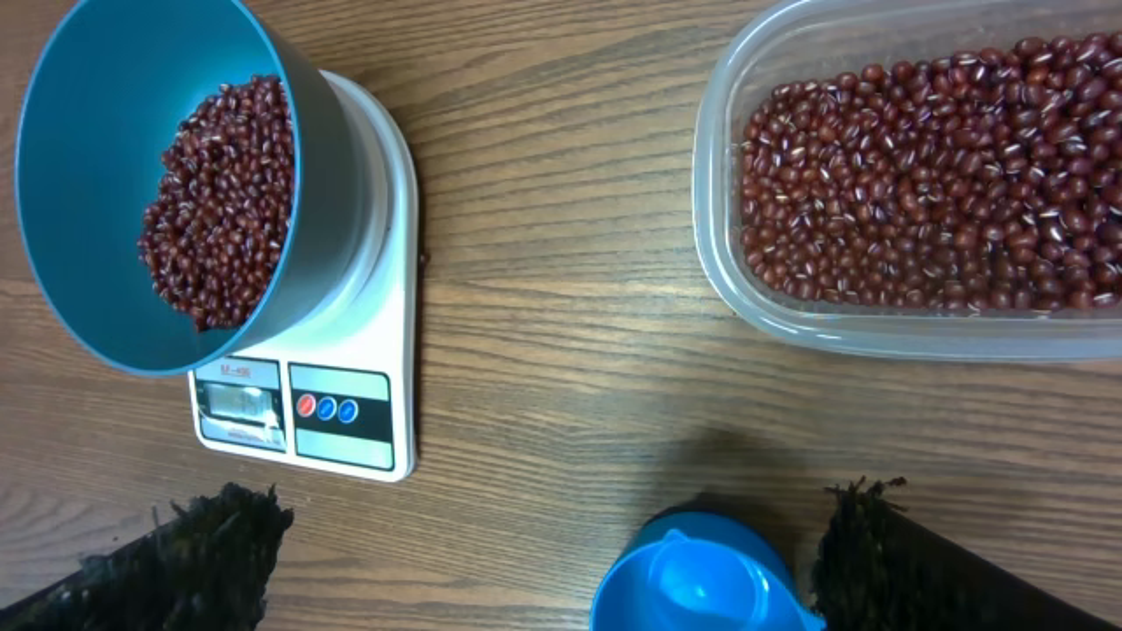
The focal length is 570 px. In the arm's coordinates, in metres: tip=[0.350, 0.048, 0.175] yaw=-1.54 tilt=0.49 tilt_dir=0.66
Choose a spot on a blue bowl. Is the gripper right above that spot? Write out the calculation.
Blue bowl: at (142, 55)
Where the gripper would land: (675, 372)
Offset right in the picture ≈ -0.245 m
Offset up in the picture ≈ 0.151 m
Picture right, in the arm's axes = (cos(yaw), sin(yaw)) = (cos(-1.54), sin(-1.54)) = (0.031, -1.000)
Picture up, in the arm's axes = (-sin(yaw), cos(yaw)) = (1.000, 0.031)
Move = offset right * picture right + offset up * picture up = -0.245 * (0.031, -1.000) + 0.151 * (1.000, 0.031) = (0.143, 0.250) m
New position = tip + move = (0.350, 0.048) + (0.143, 0.250) = (0.493, 0.298) m
Distance to move = sqrt(0.143^2 + 0.250^2) = 0.288 m
Lined up (within 0.02 m)? 0.288 >= 0.02, so no
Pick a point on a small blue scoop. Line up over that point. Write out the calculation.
Small blue scoop: at (698, 577)
Where the gripper would land: (675, 372)
Offset right in the picture ≈ 0.013 m
Offset up in the picture ≈ -0.094 m
Picture right, in the arm's axes = (cos(yaw), sin(yaw)) = (cos(-1.54), sin(-1.54)) = (0.031, -1.000)
Picture up, in the arm's axes = (-sin(yaw), cos(yaw)) = (1.000, 0.031)
Move = offset right * picture right + offset up * picture up = 0.013 * (0.031, -1.000) + (-0.094) * (1.000, 0.031) = (-0.094, -0.016) m
New position = tip + move = (0.350, 0.048) + (-0.094, -0.016) = (0.256, 0.032) m
Distance to move = sqrt((-0.094)^2 + (-0.016)^2) = 0.095 m
Lined up before the move (within 0.02 m)? 0.095 >= 0.02, so no
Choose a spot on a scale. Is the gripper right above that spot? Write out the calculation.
Scale: at (302, 402)
Where the gripper would land: (675, 372)
Offset right in the picture ≈ -0.205 m
Offset up in the picture ≈ -0.026 m
Picture right, in the arm's axes = (cos(yaw), sin(yaw)) = (cos(-1.54), sin(-1.54)) = (0.031, -1.000)
Picture up, in the arm's axes = (-sin(yaw), cos(yaw)) = (1.000, 0.031)
Move = offset right * picture right + offset up * picture up = -0.205 * (0.031, -1.000) + (-0.026) * (1.000, 0.031) = (-0.032, 0.204) m
New position = tip + move = (0.350, 0.048) + (-0.032, 0.204) = (0.318, 0.252) m
Distance to move = sqrt((-0.032)^2 + 0.204^2) = 0.206 m
Lined up (within 0.02 m)? 0.206 >= 0.02, so no
